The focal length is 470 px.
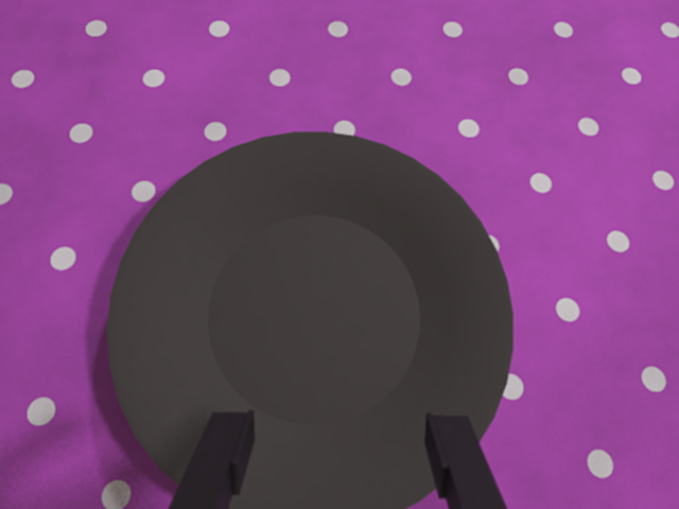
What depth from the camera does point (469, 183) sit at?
0.863 ft

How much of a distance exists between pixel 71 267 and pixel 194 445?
0.363ft

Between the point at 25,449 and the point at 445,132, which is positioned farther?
the point at 445,132

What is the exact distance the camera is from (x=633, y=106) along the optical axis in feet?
0.94

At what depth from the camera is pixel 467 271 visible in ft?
0.75

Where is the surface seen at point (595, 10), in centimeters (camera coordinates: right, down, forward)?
(17.0, -16.2, 31.0)

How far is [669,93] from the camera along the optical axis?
0.956ft

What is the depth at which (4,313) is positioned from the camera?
226mm

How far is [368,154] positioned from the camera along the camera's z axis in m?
0.24

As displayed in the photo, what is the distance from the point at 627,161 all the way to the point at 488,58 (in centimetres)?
10.3

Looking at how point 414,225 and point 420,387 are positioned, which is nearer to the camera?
point 420,387

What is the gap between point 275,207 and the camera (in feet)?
0.80

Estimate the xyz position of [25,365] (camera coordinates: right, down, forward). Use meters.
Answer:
(-0.146, 0.052, 0.219)

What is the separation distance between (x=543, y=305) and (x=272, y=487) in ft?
0.52

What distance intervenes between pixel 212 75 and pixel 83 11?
0.09m

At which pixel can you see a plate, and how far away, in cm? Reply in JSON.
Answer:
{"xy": [311, 318], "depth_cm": 22.9}

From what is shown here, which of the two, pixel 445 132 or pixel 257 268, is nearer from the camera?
pixel 257 268

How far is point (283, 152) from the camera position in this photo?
241 millimetres
